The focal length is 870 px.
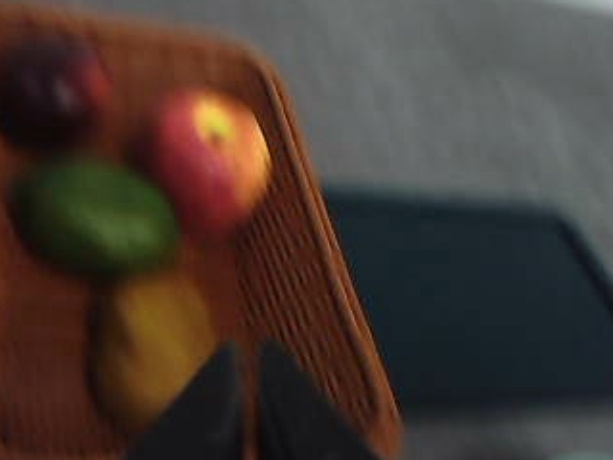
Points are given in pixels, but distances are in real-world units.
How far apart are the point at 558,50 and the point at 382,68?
9.99 inches

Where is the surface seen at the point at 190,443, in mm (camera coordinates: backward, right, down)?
(-94, -12, 23)

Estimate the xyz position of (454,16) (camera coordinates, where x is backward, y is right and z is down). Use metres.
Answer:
(-0.836, 0.143, -0.206)

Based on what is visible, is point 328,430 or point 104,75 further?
point 104,75

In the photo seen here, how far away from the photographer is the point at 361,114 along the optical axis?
65.7cm

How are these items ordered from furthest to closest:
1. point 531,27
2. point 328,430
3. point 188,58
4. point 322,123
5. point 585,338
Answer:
point 531,27
point 322,123
point 585,338
point 188,58
point 328,430

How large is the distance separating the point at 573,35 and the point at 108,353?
2.302 ft

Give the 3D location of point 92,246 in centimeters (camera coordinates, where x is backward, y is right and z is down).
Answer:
(-40.3, -10.0, 0.8)

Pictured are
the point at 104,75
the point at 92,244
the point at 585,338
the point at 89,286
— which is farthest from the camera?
the point at 585,338

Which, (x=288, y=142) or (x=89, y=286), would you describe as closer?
(x=89, y=286)

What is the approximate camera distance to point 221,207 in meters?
0.45

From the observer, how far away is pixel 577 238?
66.2cm

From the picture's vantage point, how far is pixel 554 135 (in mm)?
760

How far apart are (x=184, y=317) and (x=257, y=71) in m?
0.20

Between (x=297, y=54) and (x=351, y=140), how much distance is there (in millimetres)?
96

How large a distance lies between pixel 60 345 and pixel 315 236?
13.8 cm

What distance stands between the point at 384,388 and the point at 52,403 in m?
0.15

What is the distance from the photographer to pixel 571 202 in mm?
699

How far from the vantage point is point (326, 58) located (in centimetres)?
69.0

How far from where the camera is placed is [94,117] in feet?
1.51

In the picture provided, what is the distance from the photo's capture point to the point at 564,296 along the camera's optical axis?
0.61 metres

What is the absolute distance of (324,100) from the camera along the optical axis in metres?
0.65
